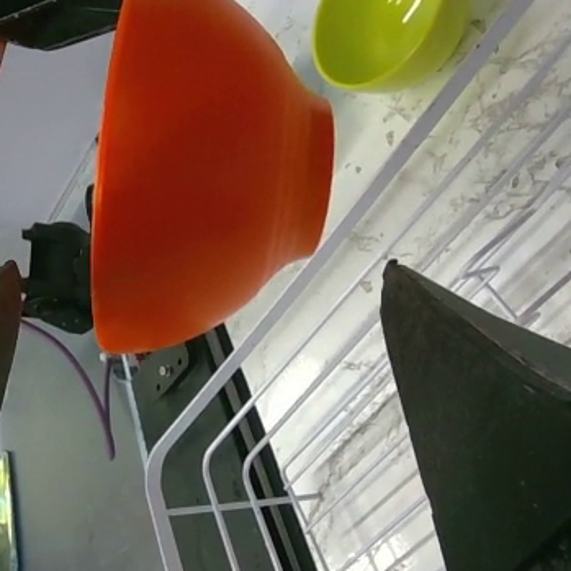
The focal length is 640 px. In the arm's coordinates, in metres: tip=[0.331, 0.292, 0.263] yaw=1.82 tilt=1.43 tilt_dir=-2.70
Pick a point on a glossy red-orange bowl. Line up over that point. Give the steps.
Glossy red-orange bowl: pixel (216, 144)
Spot straight below the gripper: (199, 280)
Error right in the image ≈ 0.017 m
Error up in the image ≈ 0.027 m
Image right, in the arm's axes = (cos(yaw), sin(yaw)) = (cos(1.82), sin(1.82)) = (-0.247, 0.969)
Image up, in the arm's axes = (-sin(yaw), cos(yaw)) = (-0.969, -0.247)
Move = error right × image right + error up × image up = 0.017 × (-0.247, 0.969) + 0.027 × (-0.969, -0.247) = (-0.030, 0.010) m
Target = tip + move = (0.331, 0.292) + (-0.030, 0.010) = (0.301, 0.302) m
Length of the move = √((-0.030)² + 0.010²) = 0.032 m
Lined up before the move (within 0.02 m)? 0.032 ≥ 0.02, so no
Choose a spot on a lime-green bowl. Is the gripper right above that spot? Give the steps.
Lime-green bowl: pixel (395, 5)
Spot straight below the gripper: (199, 280)
Error right in the image ≈ -0.075 m (measured in the arm's xy plane; from this camera angle, the point appears right of the landing spot)
Error up in the image ≈ 0.268 m
Image right, in the arm's axes = (cos(yaw), sin(yaw)) = (cos(1.82), sin(1.82)) = (-0.247, 0.969)
Image up, in the arm's axes = (-sin(yaw), cos(yaw)) = (-0.969, -0.247)
Move = error right × image right + error up × image up = -0.075 × (-0.247, 0.969) + 0.268 × (-0.969, -0.247) = (-0.241, -0.139) m
Target = tip + move = (0.331, 0.292) + (-0.241, -0.139) = (0.090, 0.153) m
Length of the move = √((-0.241)² + (-0.139)²) = 0.278 m
Lined up (within 0.02 m)? 0.278 ≥ 0.02, so no
